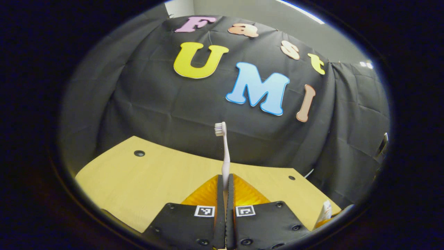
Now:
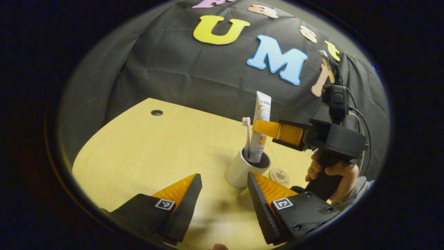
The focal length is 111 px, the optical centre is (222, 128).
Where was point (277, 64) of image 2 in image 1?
[257, 95]
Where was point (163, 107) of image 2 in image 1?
[146, 148]
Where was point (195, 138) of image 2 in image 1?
[172, 182]
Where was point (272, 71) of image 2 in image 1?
[253, 104]
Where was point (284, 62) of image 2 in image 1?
[264, 92]
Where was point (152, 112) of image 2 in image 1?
[135, 152]
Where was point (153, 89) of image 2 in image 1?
[137, 126]
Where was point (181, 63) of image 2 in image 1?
[162, 101]
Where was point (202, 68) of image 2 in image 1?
[182, 107]
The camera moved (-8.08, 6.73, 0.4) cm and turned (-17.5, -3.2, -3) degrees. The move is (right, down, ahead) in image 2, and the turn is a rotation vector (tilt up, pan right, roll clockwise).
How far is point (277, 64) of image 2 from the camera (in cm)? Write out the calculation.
Same point in image 1: (257, 95)
Lens distortion: too large to triangulate
Depth ≈ 53.8 cm
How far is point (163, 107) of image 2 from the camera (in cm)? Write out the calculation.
Same point in image 1: (146, 148)
Lens distortion: too large to triangulate
Depth ≈ 55.9 cm
